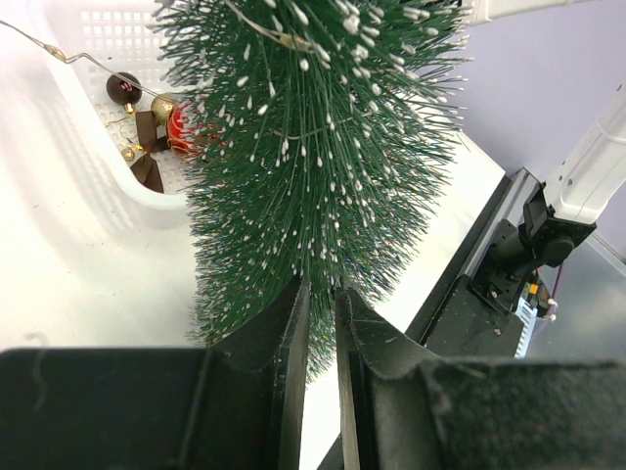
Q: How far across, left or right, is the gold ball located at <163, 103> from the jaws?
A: Left: 180 mm.
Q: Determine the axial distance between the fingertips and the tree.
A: Approximately 28 mm.
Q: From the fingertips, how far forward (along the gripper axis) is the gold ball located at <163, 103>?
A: Approximately 310 mm.
